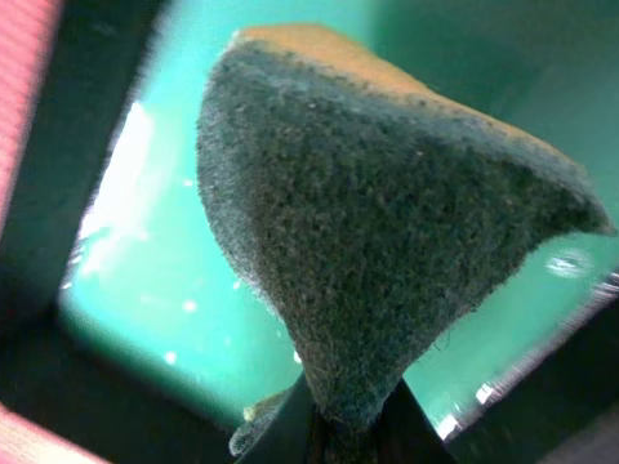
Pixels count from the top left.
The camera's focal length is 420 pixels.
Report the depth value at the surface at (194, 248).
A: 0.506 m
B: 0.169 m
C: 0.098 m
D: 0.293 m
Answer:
B
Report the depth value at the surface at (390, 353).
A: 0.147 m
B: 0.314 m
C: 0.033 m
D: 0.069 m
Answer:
D
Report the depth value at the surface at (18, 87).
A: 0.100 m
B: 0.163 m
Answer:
B
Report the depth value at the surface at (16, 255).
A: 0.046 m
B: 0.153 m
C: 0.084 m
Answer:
B
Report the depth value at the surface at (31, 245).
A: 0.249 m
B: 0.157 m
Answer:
B
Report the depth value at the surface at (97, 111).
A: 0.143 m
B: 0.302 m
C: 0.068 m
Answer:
A
